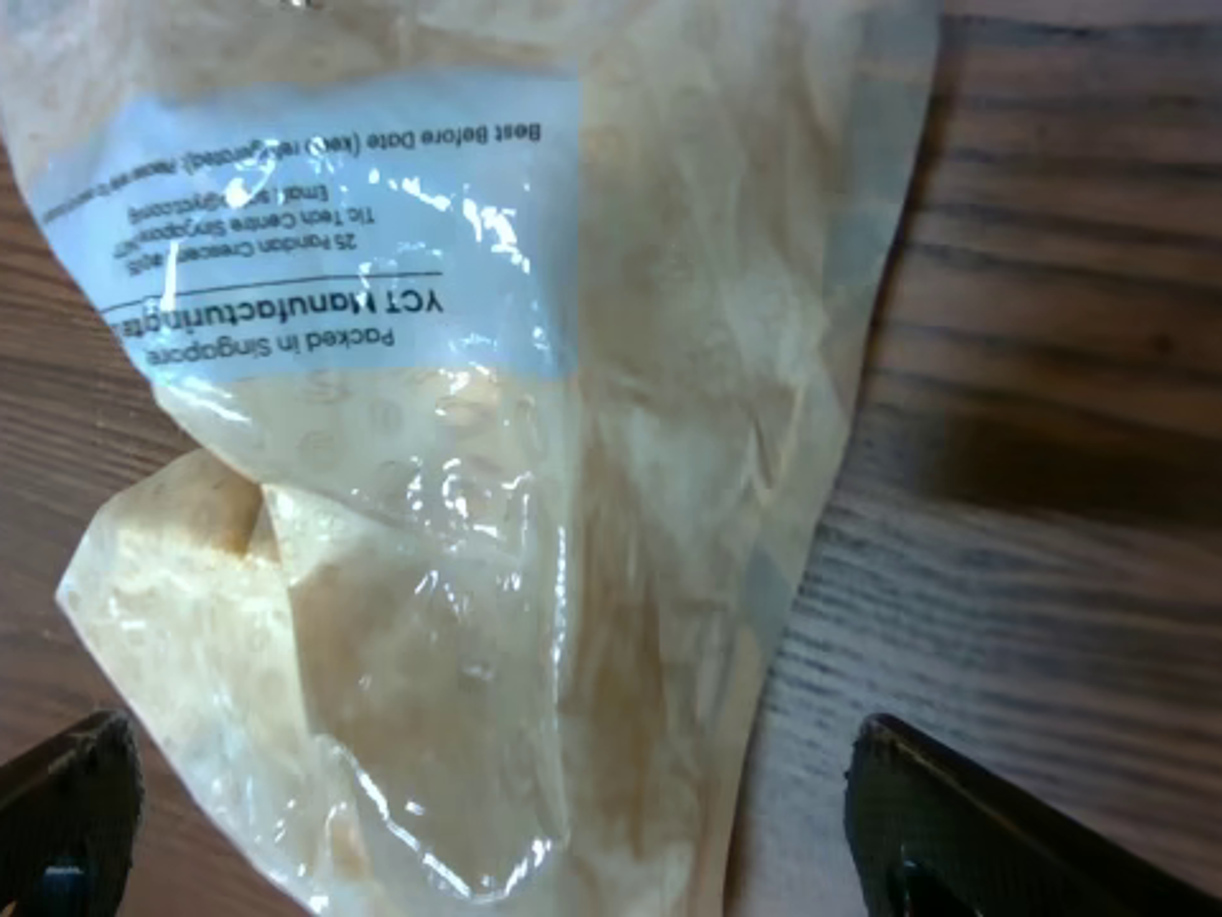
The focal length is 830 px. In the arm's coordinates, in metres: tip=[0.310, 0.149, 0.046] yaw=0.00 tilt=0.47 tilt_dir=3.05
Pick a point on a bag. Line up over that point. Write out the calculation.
Bag: at (472, 238)
Spot straight below the gripper: (539, 687)
Offset right in the picture ≈ -0.009 m
Offset up in the picture ≈ 0.056 m
Picture right, in the arm's axes = (cos(yaw), sin(yaw)) = (cos(0.00), sin(0.00)) = (1.000, 0.000)
Picture up, in the arm's axes = (-sin(yaw), cos(yaw)) = (0.000, 1.000)
Move = offset right × picture right + offset up × picture up = -0.009 × (1.000, 0.000) + 0.056 × (0.000, 1.000) = (-0.009, 0.056) m
New position = tip + move = (0.310, 0.149) + (-0.009, 0.056) = (0.301, 0.205) m
Length of the move = √((-0.009)² + 0.056²) = 0.057 m
Lined up before the move (within 0.02 m)? 0.057 ≥ 0.02, so no
